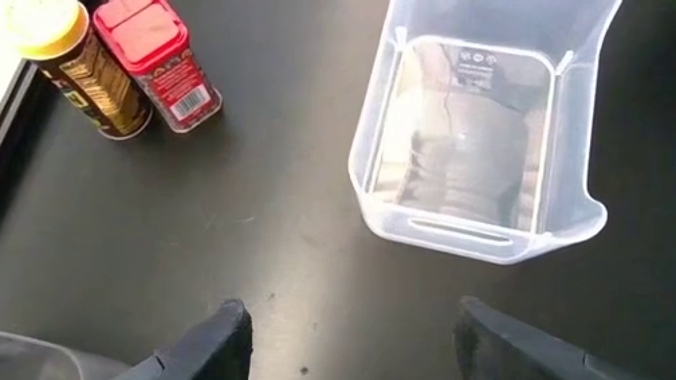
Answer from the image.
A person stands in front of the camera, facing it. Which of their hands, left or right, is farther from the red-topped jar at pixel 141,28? left
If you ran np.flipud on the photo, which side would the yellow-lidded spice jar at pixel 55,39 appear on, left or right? left
